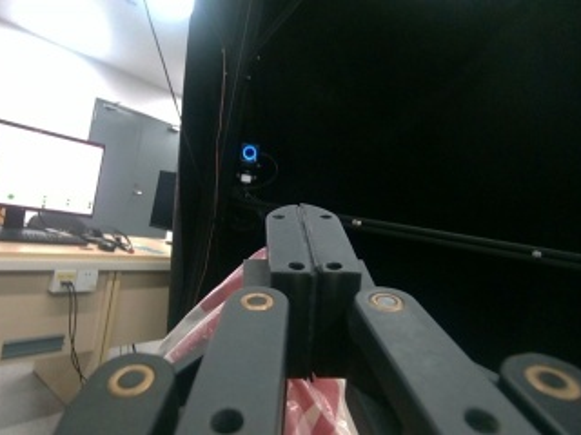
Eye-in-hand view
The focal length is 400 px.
Prompt: The spot at (131, 218) is how far from the camera in m?
Response: 4.85

Prompt: Which is closer to where the photo was taken from, the spot at (276, 115) or the spot at (561, 234)?
Response: spot at (561, 234)

Prompt: Measure how far the spot at (216, 93) and the spot at (131, 218) are from each other. In m, please.
Response: 3.84

Prompt: Quick one: how much further out is the spot at (405, 174) than the spot at (305, 258) in m?
Response: 1.14

Prompt: Which of these is closer to the viewer: the spot at (247, 298) or the spot at (216, 93)?
Response: spot at (247, 298)

